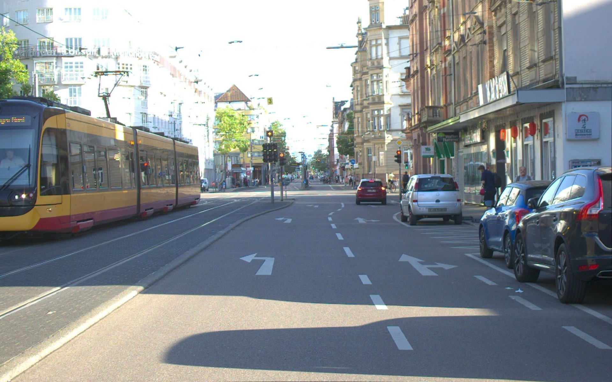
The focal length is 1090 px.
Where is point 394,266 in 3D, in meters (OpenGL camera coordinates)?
(1.64, -1.44, -19.93)

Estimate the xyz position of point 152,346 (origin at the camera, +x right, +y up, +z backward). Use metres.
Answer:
(-1.48, -1.56, -10.71)

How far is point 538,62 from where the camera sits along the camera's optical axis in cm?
3741

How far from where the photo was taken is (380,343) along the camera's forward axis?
35.6 feet

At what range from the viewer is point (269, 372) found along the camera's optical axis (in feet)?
30.4

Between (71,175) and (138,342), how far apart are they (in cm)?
1600

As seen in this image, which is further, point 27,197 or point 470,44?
point 470,44

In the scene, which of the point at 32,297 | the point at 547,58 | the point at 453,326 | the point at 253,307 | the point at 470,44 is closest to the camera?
the point at 453,326

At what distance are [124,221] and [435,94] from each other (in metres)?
39.0

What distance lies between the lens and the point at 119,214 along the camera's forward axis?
3212 cm

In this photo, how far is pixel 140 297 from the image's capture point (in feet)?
48.0

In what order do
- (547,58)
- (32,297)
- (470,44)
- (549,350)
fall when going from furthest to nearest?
(470,44) → (547,58) → (32,297) → (549,350)

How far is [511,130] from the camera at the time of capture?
41202 mm

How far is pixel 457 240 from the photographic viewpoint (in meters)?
28.0

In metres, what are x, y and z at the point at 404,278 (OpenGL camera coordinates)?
(1.62, -1.46, -17.68)

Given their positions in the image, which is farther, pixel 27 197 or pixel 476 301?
pixel 27 197

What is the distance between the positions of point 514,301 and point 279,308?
3108 mm

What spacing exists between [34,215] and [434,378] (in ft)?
58.4

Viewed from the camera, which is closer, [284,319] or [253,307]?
[284,319]

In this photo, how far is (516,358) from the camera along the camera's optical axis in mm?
9869

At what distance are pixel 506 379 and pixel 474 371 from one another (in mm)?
375

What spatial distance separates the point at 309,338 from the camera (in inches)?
440

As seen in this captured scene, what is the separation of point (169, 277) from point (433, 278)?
167 inches
